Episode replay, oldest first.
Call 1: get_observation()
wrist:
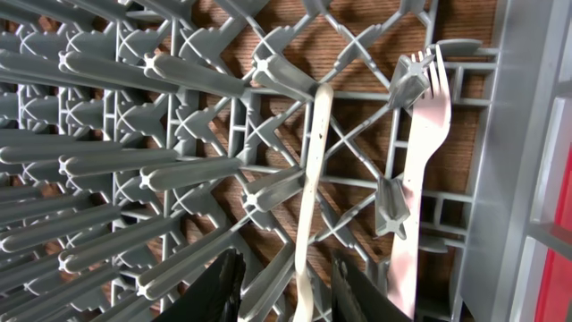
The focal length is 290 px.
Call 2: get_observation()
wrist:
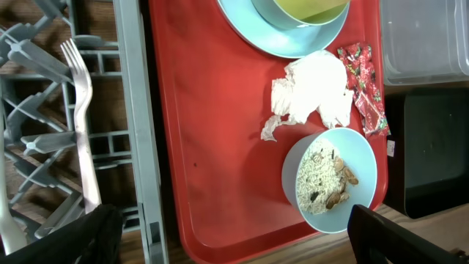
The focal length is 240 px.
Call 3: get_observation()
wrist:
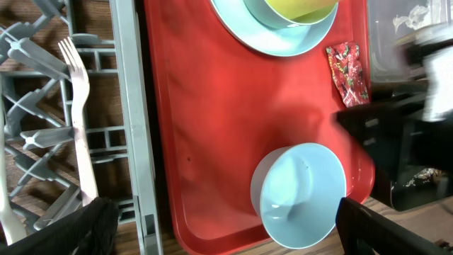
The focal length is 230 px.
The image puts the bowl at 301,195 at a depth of 30.4 centimeters.
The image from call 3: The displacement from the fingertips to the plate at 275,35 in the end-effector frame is 5.9 centimeters right, 5.1 centimeters up and 22.9 centimeters forward.
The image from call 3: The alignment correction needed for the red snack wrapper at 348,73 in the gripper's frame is 17.1 centimeters right and 0.1 centimeters up.
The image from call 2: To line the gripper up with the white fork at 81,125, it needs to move 11.8 centimeters left.
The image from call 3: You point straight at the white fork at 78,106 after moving 11.8 centimeters left and 0.8 centimeters up.
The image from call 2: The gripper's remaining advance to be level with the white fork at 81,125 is 9.5 centimeters.
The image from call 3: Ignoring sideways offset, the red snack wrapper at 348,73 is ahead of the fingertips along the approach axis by 25.2 centimeters.
